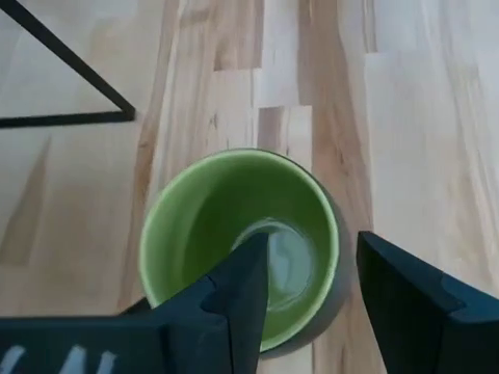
Depth-wise, along the approach, the green-lined dark mug lies in front of the fingers by 63 mm.
The horizontal offset in the image from the tool tip to the green-lined dark mug is 31 mm to the left.
